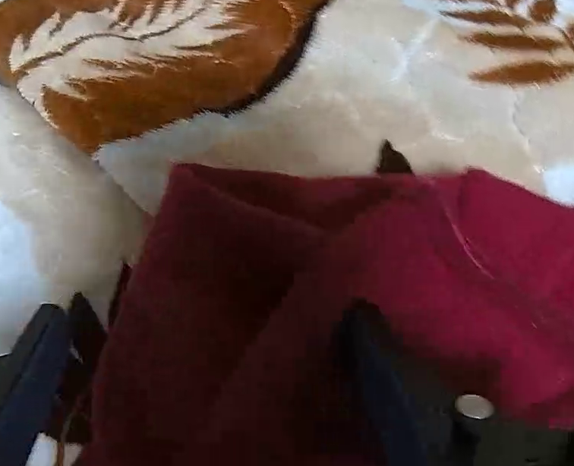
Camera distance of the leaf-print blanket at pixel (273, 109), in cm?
16.5

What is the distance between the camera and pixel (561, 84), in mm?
153

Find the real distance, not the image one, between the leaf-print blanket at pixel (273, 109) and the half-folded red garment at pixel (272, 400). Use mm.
104

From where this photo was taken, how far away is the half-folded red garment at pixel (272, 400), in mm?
100

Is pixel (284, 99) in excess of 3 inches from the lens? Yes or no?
Yes

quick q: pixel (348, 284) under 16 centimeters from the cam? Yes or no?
Yes

